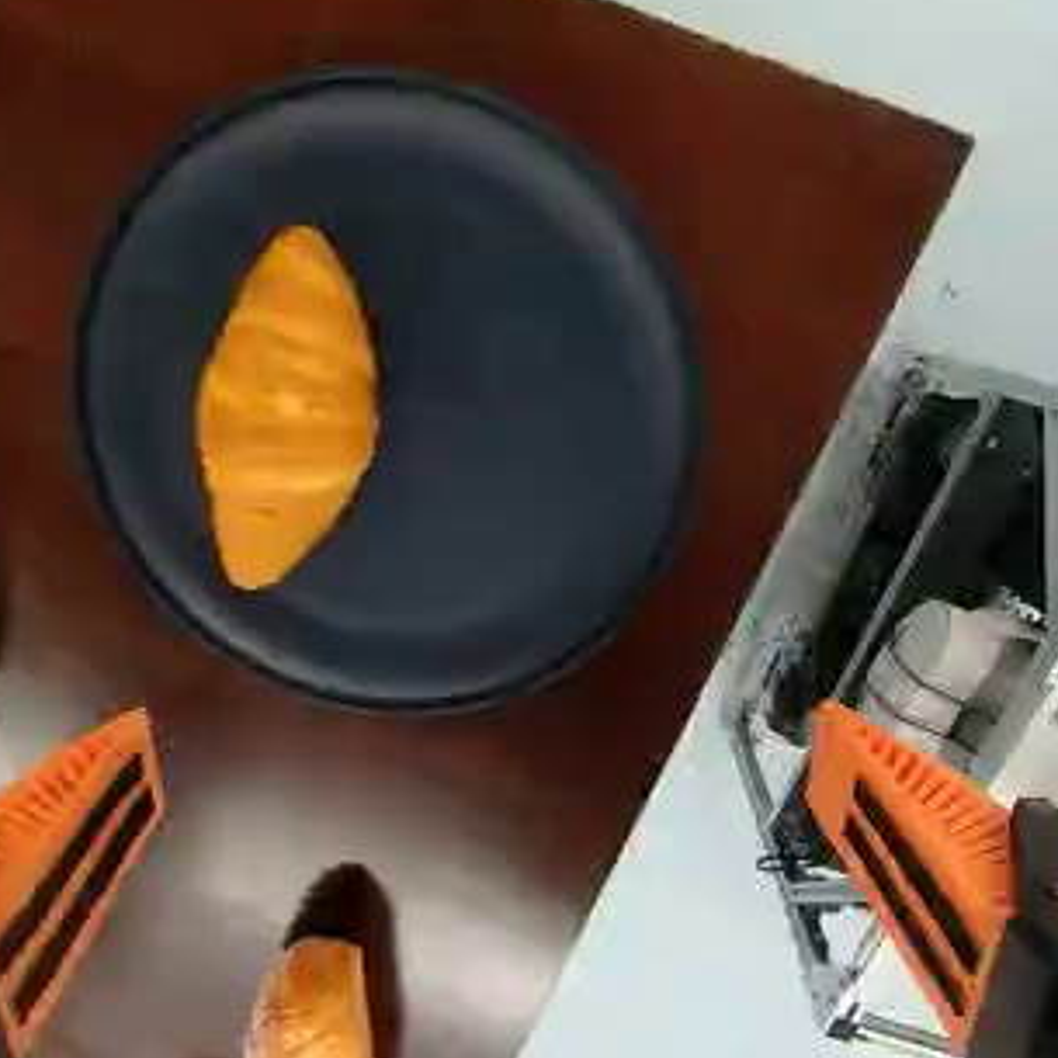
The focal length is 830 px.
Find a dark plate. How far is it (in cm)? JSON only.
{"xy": [508, 522], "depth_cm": 34.9}
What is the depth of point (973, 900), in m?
0.123
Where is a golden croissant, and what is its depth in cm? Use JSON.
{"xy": [286, 393], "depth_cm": 29.9}
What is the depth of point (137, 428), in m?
0.350
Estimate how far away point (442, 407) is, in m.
0.337
